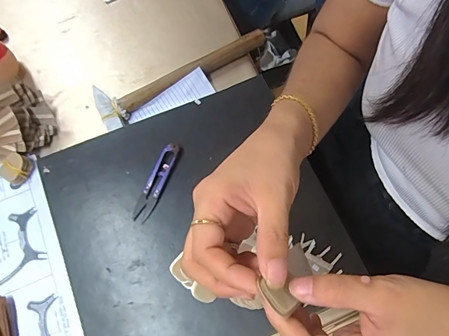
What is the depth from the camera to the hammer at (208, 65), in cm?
48.0
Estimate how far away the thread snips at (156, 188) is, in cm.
40.8
